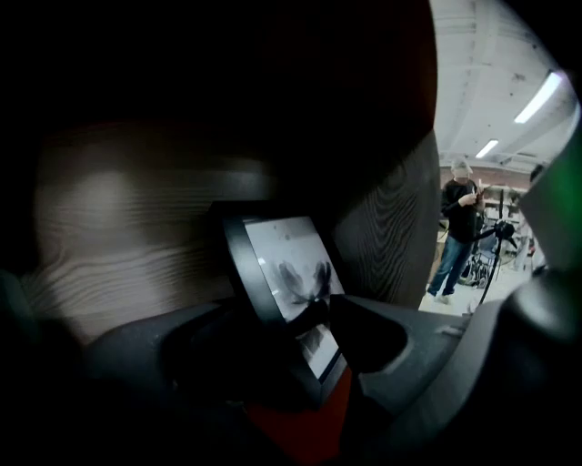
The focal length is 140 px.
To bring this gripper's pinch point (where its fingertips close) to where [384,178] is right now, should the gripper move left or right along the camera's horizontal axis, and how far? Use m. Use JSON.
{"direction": "right", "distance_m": 0.077}

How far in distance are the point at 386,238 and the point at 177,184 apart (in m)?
0.174

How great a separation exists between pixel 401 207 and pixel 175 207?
0.174 meters

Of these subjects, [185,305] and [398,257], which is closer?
[185,305]

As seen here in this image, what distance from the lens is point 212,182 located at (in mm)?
90

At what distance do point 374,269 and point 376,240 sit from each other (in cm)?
3.1

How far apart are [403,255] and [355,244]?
5.0 cm

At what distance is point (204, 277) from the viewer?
0.291 ft

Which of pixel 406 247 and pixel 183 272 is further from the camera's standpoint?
pixel 406 247

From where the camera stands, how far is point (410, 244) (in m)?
0.099

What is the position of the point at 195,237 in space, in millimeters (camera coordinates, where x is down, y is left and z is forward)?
(4, 67, 84)

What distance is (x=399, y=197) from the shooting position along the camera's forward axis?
101mm

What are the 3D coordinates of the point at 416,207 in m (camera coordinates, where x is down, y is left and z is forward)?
(-0.020, -0.105, 0.091)

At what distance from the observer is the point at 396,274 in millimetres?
110

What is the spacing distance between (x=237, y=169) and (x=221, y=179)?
0.056 feet

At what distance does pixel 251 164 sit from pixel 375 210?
0.400ft

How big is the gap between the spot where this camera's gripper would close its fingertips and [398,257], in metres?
0.096

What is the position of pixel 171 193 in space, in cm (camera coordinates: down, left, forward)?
(-2.4, 7.8, 7.0)

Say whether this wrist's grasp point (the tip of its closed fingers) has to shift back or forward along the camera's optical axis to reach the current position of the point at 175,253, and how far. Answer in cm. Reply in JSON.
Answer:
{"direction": "back", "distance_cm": 3.5}

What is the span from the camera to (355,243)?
0.140 m

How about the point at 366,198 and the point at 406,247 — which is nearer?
the point at 406,247

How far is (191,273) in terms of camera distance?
0.083m

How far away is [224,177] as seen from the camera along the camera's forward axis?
0.096 m

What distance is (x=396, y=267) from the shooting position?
11.0cm

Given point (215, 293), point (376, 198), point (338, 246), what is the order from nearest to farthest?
point (215, 293) < point (376, 198) < point (338, 246)

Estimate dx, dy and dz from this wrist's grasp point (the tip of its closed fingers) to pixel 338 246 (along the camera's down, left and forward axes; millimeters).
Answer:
(-35, -47, 46)

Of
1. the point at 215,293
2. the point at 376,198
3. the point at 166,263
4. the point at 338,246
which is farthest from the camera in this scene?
the point at 338,246
